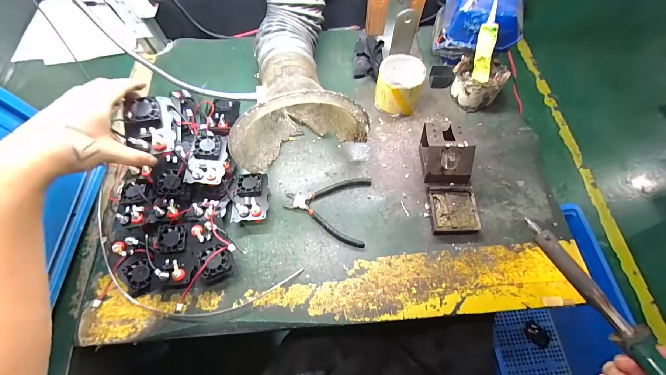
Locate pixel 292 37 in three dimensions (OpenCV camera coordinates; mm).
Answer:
(-71, -261, 494)

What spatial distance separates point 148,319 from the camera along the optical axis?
410 mm

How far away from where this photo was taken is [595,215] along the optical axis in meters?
1.167

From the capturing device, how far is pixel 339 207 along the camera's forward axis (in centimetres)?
47.8

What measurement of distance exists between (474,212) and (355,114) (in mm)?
243

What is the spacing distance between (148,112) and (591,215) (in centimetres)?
155.7

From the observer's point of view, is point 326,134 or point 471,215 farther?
point 326,134

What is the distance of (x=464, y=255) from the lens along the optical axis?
1.449 ft

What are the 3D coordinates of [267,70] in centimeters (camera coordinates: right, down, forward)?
(-11.0, -19.7, 47.9)

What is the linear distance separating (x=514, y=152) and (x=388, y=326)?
1.251 ft

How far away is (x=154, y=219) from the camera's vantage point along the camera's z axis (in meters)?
0.451

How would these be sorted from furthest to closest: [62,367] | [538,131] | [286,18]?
[538,131], [286,18], [62,367]

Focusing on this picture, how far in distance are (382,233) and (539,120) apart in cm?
134.7

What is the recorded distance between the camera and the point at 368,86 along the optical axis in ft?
1.893

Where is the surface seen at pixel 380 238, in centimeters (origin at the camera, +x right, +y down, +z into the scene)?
(7.6, 8.3, 45.7)

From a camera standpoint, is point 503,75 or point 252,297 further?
point 503,75

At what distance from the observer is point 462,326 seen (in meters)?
0.476

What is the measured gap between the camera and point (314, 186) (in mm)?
495

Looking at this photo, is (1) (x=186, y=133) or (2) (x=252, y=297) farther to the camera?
(1) (x=186, y=133)

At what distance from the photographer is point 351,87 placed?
58.0 centimetres

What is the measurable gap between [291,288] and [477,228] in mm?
301

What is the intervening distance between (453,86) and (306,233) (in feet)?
1.316

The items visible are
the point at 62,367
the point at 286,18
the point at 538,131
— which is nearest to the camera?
the point at 62,367
